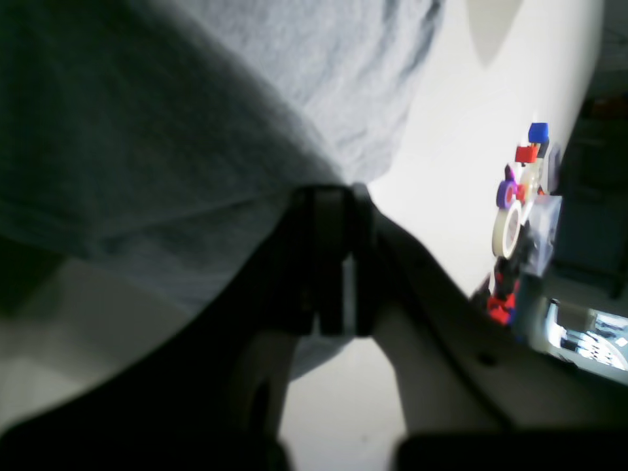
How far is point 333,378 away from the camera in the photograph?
349mm

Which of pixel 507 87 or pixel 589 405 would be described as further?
pixel 507 87

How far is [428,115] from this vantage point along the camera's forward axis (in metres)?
0.376

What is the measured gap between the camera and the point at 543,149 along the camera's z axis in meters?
0.759

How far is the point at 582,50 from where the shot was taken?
1033mm

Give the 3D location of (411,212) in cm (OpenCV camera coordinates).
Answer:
(11.2, -2.6, 40.0)

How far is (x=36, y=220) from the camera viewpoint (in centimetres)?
13.8

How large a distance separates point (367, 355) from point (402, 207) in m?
0.168

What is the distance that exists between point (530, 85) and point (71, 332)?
795mm

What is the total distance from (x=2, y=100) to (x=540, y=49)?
815 mm

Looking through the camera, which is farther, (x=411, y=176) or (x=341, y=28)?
(x=411, y=176)

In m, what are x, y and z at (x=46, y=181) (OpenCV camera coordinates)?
(-0.093, -0.019, 0.133)

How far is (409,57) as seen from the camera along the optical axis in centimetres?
32.0

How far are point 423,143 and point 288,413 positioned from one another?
0.298 m

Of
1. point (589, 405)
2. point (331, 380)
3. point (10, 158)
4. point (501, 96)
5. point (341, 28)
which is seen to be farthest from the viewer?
point (501, 96)

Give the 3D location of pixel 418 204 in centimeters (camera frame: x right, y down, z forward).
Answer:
(12.2, -3.6, 40.8)

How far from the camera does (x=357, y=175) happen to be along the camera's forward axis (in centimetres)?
30.4

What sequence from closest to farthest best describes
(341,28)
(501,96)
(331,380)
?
1. (341,28)
2. (331,380)
3. (501,96)

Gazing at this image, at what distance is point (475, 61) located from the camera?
43.5 cm

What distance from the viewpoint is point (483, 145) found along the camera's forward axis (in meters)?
0.528

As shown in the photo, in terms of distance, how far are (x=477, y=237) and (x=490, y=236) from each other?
91mm

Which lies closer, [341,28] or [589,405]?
[589,405]

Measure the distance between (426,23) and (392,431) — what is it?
51.1cm
